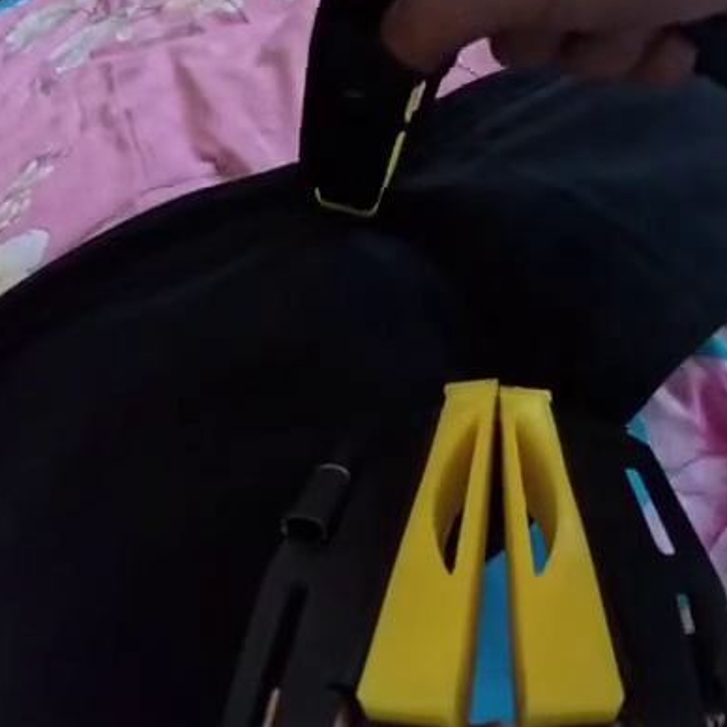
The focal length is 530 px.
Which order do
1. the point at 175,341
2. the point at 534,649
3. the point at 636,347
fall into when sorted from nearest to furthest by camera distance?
the point at 534,649 < the point at 636,347 < the point at 175,341

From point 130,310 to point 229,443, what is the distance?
0.078m

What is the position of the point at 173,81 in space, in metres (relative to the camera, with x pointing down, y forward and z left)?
(-0.188, 0.331, 0.139)

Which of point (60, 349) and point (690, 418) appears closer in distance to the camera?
point (690, 418)

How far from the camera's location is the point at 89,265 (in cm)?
22.9

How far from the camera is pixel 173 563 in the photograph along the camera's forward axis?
16.9 centimetres

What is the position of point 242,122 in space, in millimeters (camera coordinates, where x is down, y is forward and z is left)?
(-131, 279, 72)

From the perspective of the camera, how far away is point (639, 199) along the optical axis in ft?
0.606

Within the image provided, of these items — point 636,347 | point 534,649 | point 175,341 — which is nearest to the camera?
point 534,649

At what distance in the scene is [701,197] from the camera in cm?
18.3

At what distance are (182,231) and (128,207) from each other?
2.43 inches

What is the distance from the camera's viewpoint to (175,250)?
0.224 meters

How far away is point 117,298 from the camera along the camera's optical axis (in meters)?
0.219

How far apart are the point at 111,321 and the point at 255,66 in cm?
19.9

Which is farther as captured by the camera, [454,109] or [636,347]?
[454,109]

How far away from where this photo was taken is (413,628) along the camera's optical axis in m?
0.068

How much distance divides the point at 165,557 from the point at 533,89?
24.7 centimetres

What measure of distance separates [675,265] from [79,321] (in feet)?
0.807

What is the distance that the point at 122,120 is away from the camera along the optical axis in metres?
0.315

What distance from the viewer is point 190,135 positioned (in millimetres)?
286

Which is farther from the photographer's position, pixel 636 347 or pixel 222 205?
pixel 222 205

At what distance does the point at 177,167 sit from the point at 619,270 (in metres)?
0.228

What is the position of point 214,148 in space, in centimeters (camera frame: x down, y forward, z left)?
(-11.3, 27.3, 8.4)
